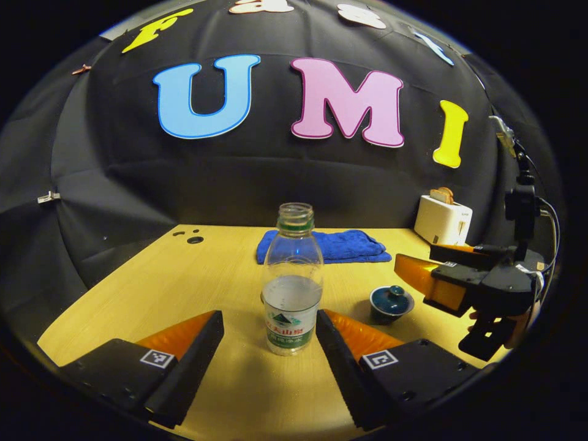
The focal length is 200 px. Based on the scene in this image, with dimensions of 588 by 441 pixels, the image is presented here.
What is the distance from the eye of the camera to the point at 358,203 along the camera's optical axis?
615mm

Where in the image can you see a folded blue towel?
(323, 245)

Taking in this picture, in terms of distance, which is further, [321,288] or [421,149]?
[421,149]

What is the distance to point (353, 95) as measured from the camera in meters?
0.435

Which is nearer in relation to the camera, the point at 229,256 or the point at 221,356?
the point at 221,356

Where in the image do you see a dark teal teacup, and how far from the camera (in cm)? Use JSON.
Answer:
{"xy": [392, 304], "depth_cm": 26.6}

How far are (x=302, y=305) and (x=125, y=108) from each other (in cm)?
78.0

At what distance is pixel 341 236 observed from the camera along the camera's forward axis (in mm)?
577

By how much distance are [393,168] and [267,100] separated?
0.450m

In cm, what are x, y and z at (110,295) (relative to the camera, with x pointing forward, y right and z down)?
(24.0, -38.0, 18.5)

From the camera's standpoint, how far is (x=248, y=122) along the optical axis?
0.453m

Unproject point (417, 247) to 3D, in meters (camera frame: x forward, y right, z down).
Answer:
(0.565, 0.429, 0.102)

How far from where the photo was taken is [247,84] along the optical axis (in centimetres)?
39.3

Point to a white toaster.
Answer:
(444, 220)

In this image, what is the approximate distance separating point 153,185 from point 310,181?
0.507 m

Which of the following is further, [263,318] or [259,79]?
[259,79]

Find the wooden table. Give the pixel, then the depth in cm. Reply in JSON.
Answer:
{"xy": [204, 275], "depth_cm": 38.0}

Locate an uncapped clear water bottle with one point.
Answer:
[294,288]

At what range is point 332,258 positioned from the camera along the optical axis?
0.479 metres

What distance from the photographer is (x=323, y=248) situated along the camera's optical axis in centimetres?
49.7

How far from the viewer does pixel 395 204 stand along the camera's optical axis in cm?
62.6

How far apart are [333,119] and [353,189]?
9.81 inches
